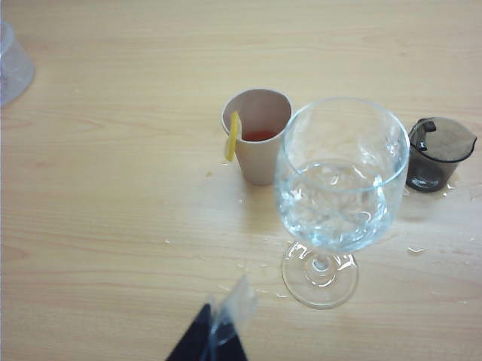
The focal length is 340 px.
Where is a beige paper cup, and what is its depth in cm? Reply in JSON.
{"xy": [263, 109], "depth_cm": 37.8}
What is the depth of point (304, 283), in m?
0.34
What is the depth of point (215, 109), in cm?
48.7
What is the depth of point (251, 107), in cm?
37.9
